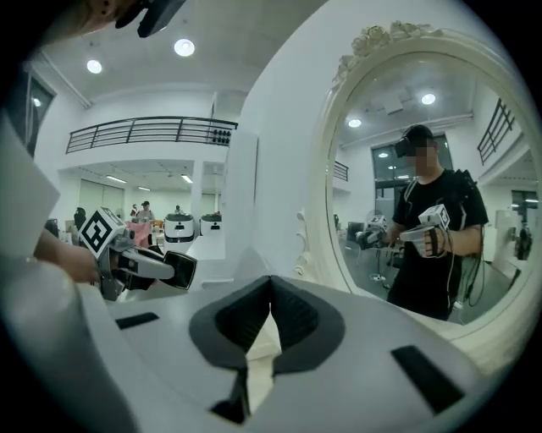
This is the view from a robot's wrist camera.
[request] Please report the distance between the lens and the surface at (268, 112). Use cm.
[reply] Its depth is about 88.2 cm.
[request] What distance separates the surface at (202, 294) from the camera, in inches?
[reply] Its depth is about 2.7 in.
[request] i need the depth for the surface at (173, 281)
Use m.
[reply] 0.193 m.
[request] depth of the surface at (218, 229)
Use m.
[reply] I'd estimate 2.328 m.
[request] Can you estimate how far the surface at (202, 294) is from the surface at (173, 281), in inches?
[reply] roughly 8.0 in
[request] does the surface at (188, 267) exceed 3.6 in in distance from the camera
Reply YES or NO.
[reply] YES
